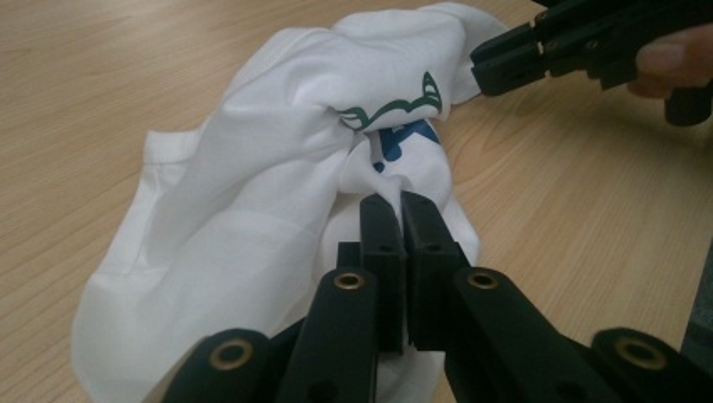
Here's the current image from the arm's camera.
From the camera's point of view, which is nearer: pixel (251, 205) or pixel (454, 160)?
pixel (251, 205)
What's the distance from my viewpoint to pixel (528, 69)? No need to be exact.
roughly 226 millimeters
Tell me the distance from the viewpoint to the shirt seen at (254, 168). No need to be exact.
roughly 140 millimeters
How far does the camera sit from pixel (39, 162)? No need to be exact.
roughly 197 millimeters
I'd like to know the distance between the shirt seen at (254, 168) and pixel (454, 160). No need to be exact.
roughly 134 millimeters
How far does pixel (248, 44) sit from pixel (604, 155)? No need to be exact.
roughly 269 millimeters
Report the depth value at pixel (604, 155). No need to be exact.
roughly 246 millimeters
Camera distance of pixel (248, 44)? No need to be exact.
roughly 278 millimeters
